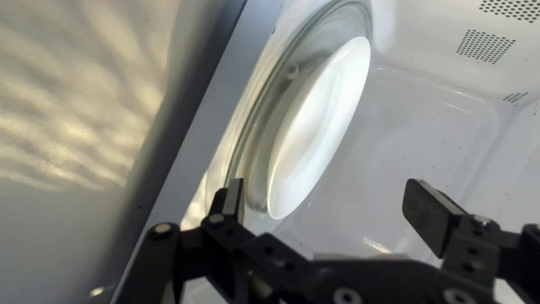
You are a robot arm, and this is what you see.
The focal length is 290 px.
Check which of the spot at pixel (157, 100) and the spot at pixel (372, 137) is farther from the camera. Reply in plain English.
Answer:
The spot at pixel (372, 137), by depth.
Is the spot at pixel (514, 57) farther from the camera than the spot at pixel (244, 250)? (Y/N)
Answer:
Y
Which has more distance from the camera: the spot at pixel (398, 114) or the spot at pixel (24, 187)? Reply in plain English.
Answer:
The spot at pixel (398, 114), it's more distant.
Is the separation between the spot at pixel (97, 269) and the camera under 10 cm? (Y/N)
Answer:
N
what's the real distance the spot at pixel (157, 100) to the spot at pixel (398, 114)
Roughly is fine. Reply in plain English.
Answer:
My estimate is 33 cm.
